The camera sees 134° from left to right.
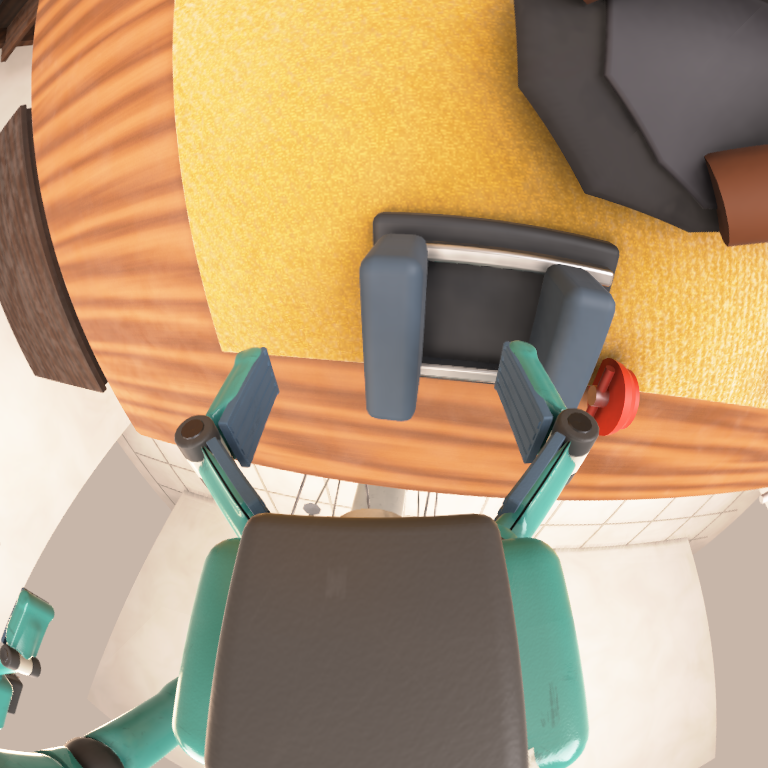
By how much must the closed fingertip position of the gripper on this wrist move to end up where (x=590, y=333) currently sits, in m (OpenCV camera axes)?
(0.100, -0.017, 0.001)

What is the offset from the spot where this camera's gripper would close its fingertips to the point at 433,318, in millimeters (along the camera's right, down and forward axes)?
(32, -36, 76)

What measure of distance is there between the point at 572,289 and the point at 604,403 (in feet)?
0.400

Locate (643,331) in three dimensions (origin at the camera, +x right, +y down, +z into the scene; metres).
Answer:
(0.200, -0.041, 0.197)

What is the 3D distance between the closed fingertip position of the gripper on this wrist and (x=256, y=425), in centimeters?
5.7

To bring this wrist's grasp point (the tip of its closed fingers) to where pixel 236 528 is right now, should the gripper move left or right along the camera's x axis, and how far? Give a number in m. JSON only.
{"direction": "left", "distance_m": 0.040}

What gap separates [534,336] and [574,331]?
4.3cm

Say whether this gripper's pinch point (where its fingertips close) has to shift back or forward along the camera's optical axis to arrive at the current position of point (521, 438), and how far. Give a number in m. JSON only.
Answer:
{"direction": "back", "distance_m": 0.025}

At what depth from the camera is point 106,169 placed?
0.583 ft

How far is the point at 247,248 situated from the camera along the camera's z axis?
0.214m

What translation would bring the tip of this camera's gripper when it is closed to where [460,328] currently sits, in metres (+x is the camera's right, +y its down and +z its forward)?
(0.051, -0.029, 0.077)

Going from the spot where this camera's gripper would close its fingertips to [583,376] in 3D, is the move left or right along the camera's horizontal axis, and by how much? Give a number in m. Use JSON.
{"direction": "right", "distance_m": 0.105}

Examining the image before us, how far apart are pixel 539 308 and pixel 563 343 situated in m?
0.038

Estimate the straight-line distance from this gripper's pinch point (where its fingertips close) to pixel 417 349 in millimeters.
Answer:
34

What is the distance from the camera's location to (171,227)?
21.4 centimetres

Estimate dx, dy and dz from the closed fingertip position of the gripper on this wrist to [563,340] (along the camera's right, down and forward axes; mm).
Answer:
(88, -14, 8)

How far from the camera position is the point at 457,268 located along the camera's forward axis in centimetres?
18.8

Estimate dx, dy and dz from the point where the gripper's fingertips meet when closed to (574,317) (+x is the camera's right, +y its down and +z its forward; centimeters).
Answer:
(8.9, -2.4, -0.1)

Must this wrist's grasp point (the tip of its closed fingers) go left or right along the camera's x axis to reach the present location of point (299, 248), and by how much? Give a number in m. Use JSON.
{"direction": "left", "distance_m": 0.059}

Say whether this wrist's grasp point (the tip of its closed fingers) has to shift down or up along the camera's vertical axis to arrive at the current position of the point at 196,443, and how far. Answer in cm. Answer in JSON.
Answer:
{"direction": "down", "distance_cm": 2.6}
